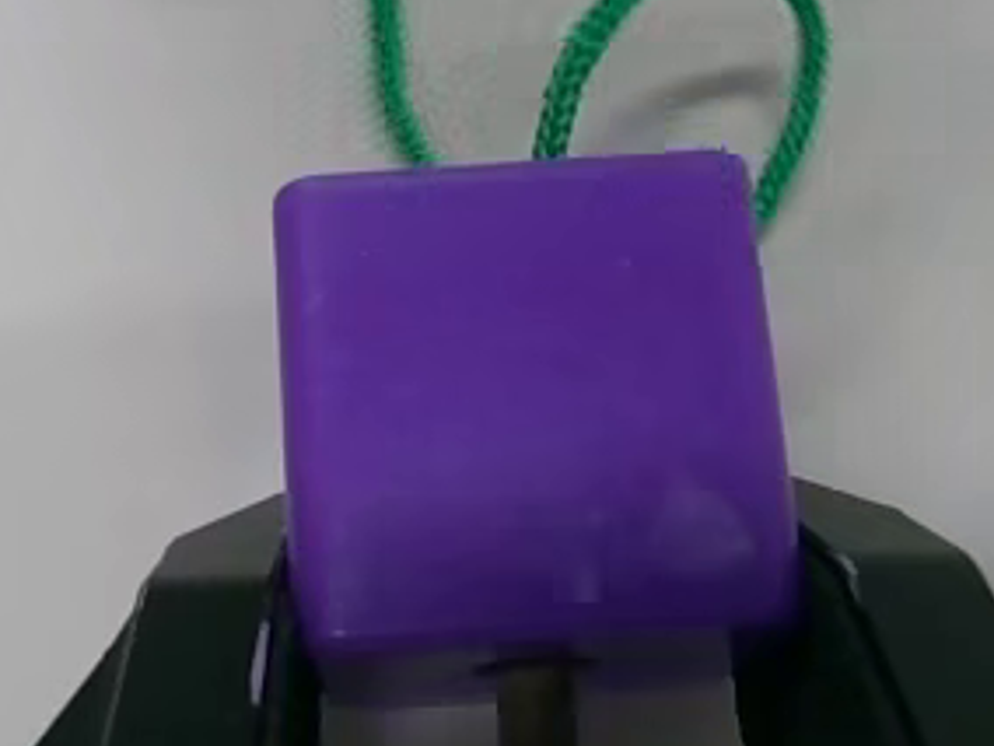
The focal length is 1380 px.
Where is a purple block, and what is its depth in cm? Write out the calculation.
Pixel: (537, 467)
Endpoints: (284, 442), (777, 405)
Apparent span = sqrt((777 - 284)^2 + (442 - 405)^2) = 494 px
Actual span: about 2.8 cm
Distance from the camera = focal length * actual span / apparent span = 1380 * 2.8 / 494 = 7.8 cm
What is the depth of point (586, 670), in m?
0.084
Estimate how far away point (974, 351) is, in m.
0.104
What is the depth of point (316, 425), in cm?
7.9
